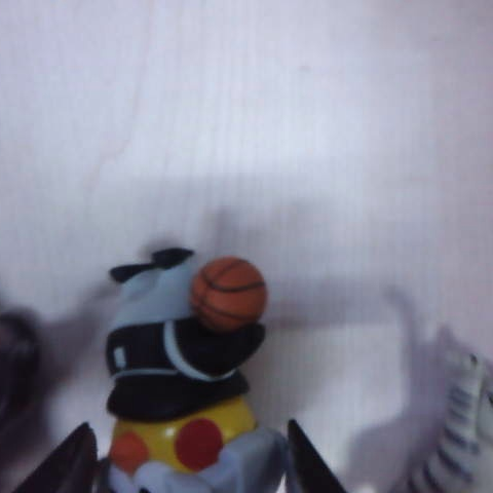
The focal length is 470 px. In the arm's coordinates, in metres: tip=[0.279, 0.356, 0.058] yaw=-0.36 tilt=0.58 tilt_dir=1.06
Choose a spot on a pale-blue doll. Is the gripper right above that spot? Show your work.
Pale-blue doll: at (182, 381)
Going straight down, the gripper lands at: (193, 426)
Gap right in the image ≈ -0.002 m
Gap up in the image ≈ 0.011 m
Image right, in the arm's axes = (cos(yaw), sin(yaw)) = (cos(-0.36), sin(-0.36)) = (0.936, -0.352)
Image up, in the arm's axes = (-sin(yaw), cos(yaw)) = (0.352, 0.936)
Move = gap right × image right + gap up × image up = -0.002 × (0.936, -0.352) + 0.011 × (0.352, 0.936) = (0.002, 0.011) m
Goal = tip + move = (0.279, 0.356) + (0.002, 0.011) = (0.281, 0.367) m
Distance to move = √(0.002² + 0.011²) = 0.011 m
Lined up (within 0.02 m)? 0.011 < 0.02, so yes
